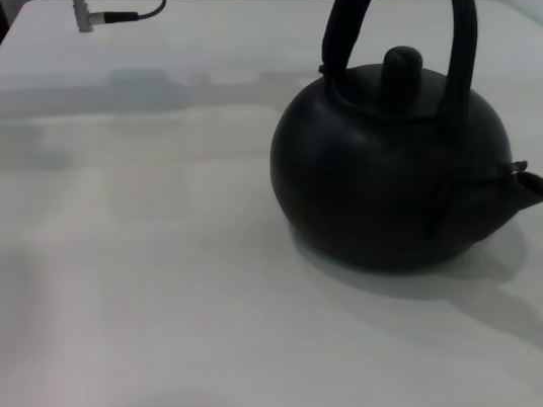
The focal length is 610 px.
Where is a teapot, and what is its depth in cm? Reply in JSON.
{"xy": [395, 173], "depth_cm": 28.8}
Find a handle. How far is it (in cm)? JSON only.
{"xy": [462, 4], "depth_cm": 26.8}
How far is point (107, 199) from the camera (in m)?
0.383
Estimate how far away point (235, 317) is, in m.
0.303
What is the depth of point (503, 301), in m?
0.321
